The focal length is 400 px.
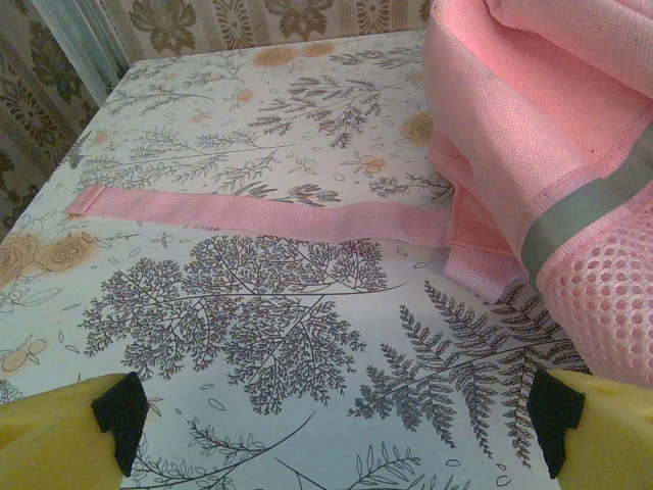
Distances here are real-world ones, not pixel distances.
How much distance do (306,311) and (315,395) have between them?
0.04 meters

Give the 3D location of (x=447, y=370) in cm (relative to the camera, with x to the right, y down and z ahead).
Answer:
(4.8, 5.1, 16.3)

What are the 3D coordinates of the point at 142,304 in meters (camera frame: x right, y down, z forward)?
(-0.097, 0.030, 0.204)

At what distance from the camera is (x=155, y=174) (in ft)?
0.90

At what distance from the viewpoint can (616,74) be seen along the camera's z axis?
0.365 feet

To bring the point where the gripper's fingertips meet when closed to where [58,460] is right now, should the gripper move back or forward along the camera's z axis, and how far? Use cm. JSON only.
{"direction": "back", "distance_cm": 2.7}

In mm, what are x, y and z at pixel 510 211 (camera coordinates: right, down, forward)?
(53, -10, 117)

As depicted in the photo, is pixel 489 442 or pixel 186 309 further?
pixel 186 309

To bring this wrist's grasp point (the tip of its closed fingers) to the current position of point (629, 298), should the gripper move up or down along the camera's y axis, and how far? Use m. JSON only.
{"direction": "up", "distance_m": 0.022}

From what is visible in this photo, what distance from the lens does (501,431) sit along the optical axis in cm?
14.6

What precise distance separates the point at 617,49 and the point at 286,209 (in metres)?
0.17

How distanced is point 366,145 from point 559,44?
14.9cm

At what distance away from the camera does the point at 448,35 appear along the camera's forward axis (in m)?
0.14

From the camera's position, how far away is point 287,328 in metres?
0.18

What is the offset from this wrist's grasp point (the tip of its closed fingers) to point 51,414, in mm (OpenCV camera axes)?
(-52, -4, -22)

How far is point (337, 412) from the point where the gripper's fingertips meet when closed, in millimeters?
72

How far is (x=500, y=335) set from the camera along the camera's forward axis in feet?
0.56

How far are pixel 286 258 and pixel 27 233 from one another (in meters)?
0.17

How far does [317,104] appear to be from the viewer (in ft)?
0.99

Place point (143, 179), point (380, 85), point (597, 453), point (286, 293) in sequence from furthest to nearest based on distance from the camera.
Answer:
1. point (380, 85)
2. point (143, 179)
3. point (286, 293)
4. point (597, 453)

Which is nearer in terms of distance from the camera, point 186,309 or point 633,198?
point 633,198

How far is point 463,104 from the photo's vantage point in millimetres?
129

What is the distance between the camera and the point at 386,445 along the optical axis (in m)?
0.15

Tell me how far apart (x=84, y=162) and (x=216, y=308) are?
18.5cm

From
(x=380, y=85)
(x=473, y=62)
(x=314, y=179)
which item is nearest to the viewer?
(x=473, y=62)

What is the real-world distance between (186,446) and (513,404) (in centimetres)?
12.9
